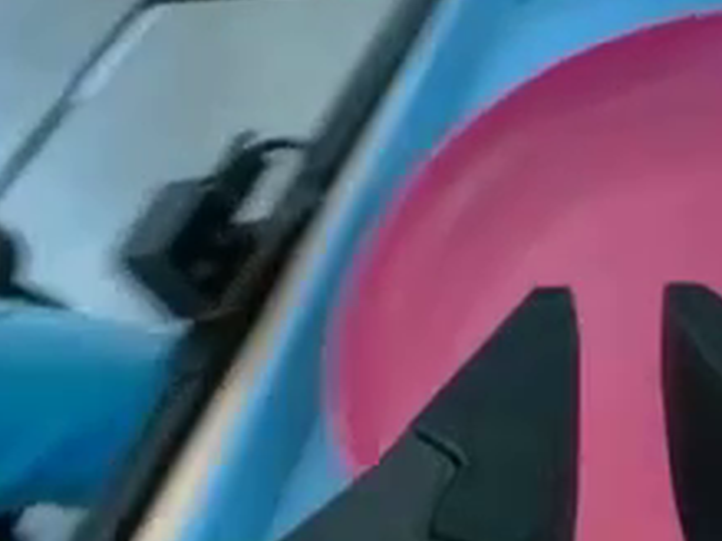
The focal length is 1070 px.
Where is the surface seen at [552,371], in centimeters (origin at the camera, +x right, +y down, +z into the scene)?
(1.5, 0.8, 8.1)

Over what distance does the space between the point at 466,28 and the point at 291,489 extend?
23.4 centimetres

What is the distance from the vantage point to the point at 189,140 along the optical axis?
222.6cm

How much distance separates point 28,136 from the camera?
8.320 ft

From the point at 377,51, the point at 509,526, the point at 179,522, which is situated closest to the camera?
the point at 509,526

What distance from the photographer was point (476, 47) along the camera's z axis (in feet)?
1.637

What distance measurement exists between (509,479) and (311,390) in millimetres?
341

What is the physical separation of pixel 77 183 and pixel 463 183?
78.59 inches

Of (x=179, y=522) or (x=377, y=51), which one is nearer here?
(x=179, y=522)

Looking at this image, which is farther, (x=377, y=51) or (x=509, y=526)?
(x=377, y=51)

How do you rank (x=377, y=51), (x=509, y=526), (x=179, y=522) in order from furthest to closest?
(x=377, y=51) > (x=179, y=522) > (x=509, y=526)

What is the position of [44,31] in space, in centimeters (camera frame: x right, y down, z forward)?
(-81.0, -63.0, 287.3)

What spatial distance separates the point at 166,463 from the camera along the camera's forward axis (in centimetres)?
43.2

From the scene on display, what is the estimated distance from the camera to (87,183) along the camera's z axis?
228.8 centimetres

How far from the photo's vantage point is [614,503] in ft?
1.042

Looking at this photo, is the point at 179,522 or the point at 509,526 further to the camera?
the point at 179,522

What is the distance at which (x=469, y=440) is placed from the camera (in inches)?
2.78

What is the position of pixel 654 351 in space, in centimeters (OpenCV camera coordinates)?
(10.0, 2.8, 35.0)

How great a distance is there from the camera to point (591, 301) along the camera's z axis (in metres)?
0.376

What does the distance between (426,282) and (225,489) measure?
100 millimetres

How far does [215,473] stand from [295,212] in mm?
137

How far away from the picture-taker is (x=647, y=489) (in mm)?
315
